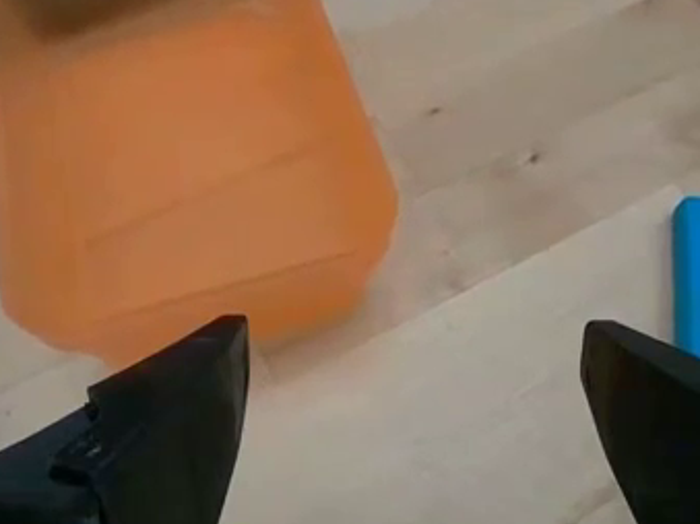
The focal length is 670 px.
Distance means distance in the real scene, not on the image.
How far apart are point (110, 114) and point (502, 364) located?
0.207m

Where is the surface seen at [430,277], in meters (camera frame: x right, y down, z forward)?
(0.033, 0.006, 0.279)

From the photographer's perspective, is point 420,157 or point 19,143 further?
point 420,157

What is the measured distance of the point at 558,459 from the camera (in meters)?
0.250

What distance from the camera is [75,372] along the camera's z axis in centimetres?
26.1

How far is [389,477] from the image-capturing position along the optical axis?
24.6cm

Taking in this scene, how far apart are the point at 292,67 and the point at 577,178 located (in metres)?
0.142

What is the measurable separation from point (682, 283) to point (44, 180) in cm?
26.3

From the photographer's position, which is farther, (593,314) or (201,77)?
(201,77)

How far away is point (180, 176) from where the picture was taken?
0.295m

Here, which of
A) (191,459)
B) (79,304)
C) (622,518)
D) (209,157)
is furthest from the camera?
(209,157)

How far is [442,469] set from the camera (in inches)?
9.76

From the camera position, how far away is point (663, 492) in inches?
3.34

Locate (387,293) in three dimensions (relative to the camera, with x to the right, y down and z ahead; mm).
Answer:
(15, 13, 275)

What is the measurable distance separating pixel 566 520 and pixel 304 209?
158 mm

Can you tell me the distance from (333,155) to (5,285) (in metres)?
0.144

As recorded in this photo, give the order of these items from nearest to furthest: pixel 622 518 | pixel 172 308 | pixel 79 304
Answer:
pixel 172 308, pixel 622 518, pixel 79 304

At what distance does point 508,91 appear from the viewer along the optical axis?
318 mm

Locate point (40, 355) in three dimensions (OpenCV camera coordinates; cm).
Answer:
(-12.2, 3.7, 26.4)

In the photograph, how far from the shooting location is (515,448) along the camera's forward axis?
0.823ft

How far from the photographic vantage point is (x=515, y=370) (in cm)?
26.3

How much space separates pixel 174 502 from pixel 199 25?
0.968 feet
